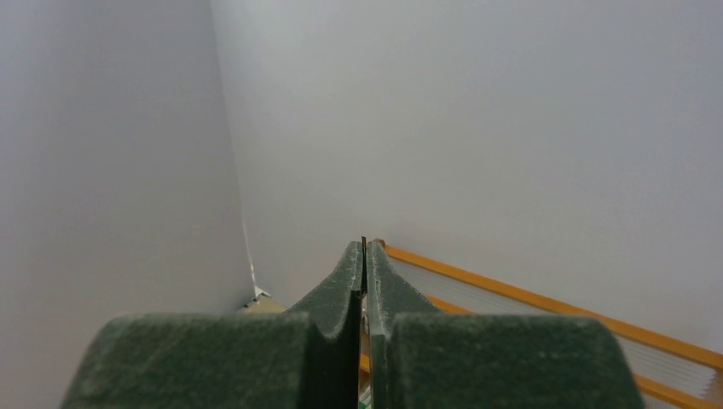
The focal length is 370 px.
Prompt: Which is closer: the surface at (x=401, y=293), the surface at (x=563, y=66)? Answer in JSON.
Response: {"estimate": "surface at (x=401, y=293)"}

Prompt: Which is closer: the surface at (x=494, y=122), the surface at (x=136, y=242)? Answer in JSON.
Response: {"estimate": "surface at (x=494, y=122)"}

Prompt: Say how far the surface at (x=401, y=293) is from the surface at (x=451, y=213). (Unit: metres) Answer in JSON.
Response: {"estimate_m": 0.524}

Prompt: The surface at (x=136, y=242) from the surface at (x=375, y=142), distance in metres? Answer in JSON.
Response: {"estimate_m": 0.509}

